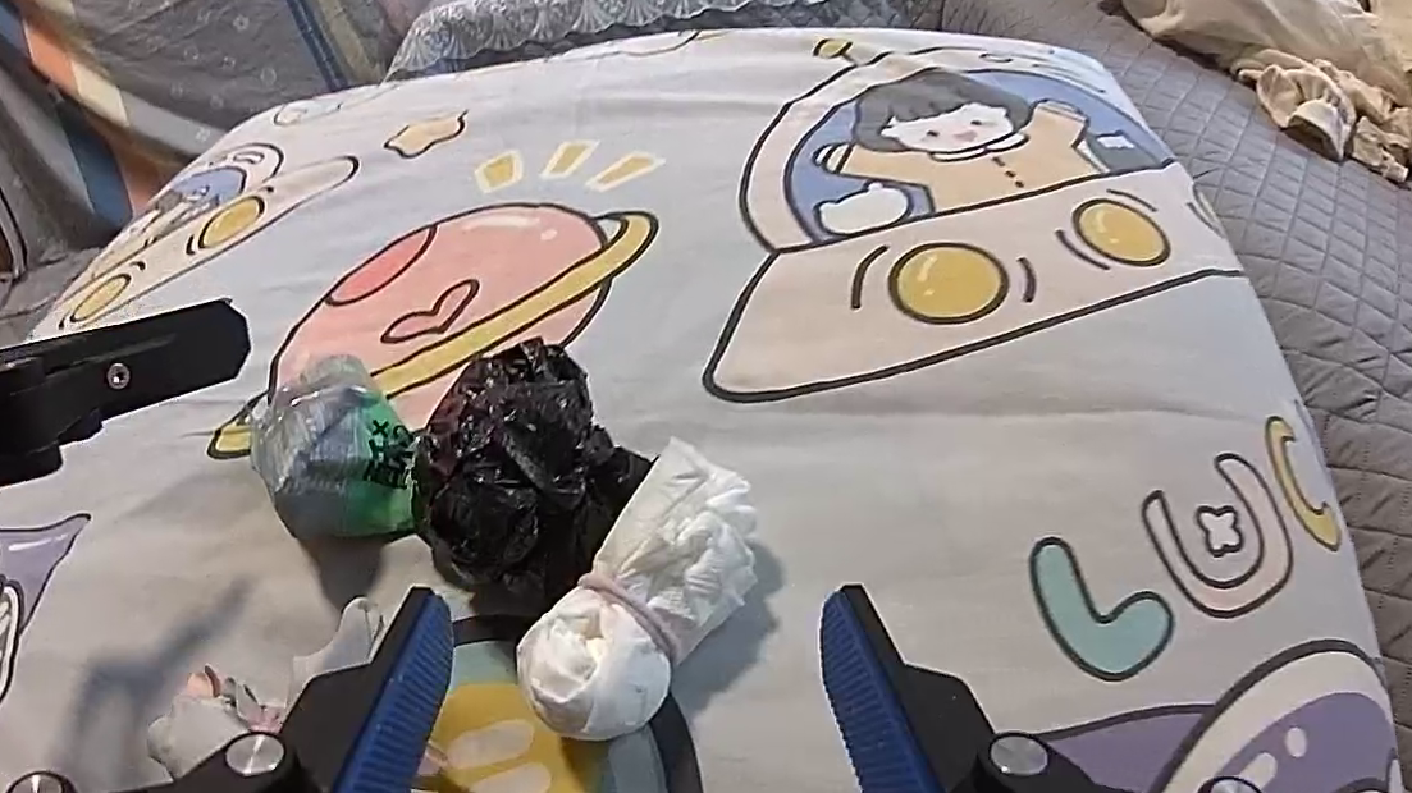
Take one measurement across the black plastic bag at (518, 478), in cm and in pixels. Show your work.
Real size ≈ 6.5 cm
Opposite edges: (458, 577), (583, 372)
Apparent size = √((583 - 458)² + (577 - 372)²) = 240 px
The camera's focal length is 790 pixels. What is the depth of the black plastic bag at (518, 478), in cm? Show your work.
Distance from the camera = focal length · real size / apparent size = 790 · 6.5 / 240 = 21.4 cm
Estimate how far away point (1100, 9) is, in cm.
78.8
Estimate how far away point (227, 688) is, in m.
0.183
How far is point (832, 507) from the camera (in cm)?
22.4
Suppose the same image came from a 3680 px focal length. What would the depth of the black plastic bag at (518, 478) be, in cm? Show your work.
Distance from the camera = focal length · real size / apparent size = 3680 · 6.5 / 240 = 99.7 cm
